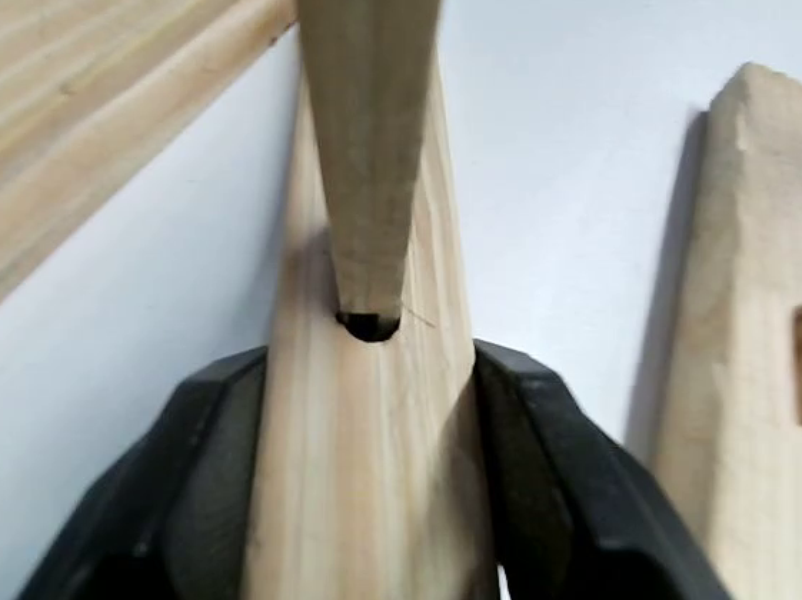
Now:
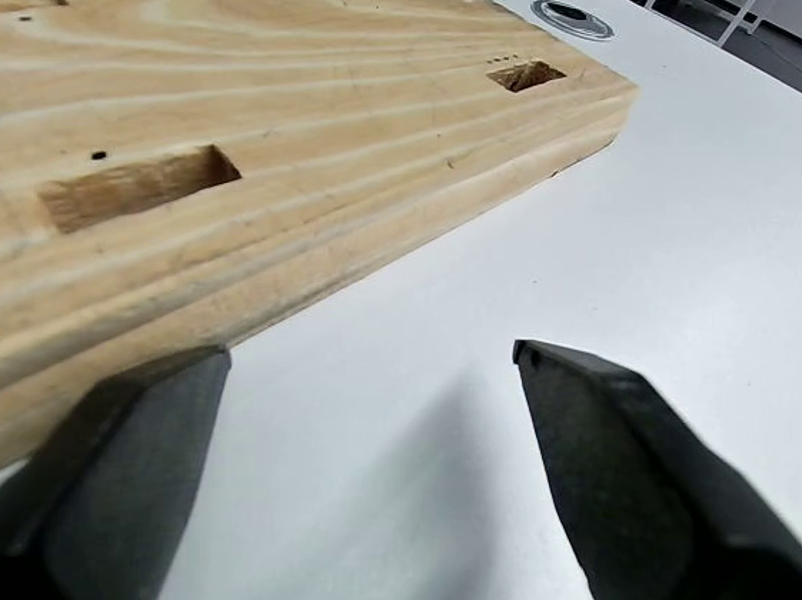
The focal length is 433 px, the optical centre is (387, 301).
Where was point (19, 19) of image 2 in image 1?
out of view
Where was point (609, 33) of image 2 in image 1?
out of view
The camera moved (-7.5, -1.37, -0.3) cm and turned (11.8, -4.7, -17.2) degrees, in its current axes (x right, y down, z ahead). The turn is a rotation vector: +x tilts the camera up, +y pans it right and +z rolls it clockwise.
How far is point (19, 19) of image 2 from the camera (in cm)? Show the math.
In image 1: out of view, so can't triangulate
Depth ≈ 12.2 cm
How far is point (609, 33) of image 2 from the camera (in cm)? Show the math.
In image 1: out of view, so can't triangulate
Depth ≈ 30.6 cm
